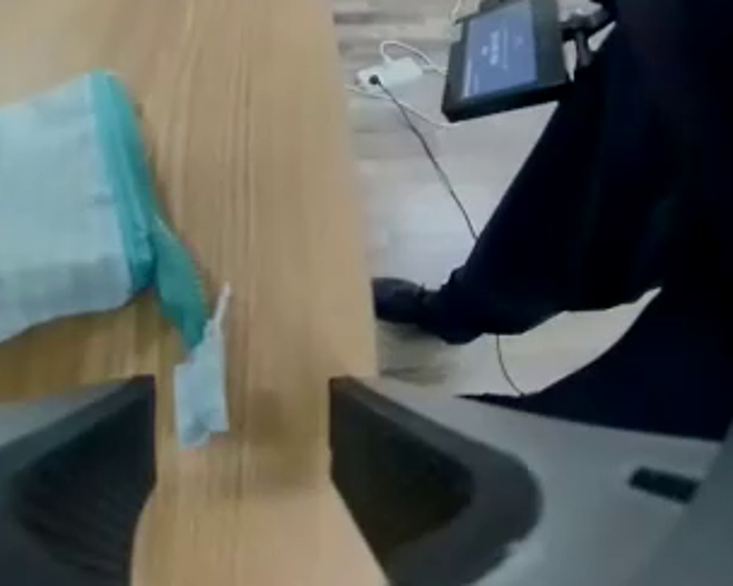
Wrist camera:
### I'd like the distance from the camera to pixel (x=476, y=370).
roughly 109.3 centimeters

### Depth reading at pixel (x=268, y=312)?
roughly 14.3 centimeters

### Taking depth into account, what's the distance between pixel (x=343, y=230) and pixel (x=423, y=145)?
roughly 118.9 centimeters

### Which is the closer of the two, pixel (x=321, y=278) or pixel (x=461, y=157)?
pixel (x=321, y=278)

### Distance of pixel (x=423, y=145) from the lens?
roughly 122.3 centimeters

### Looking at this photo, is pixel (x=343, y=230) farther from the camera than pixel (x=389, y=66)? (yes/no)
no

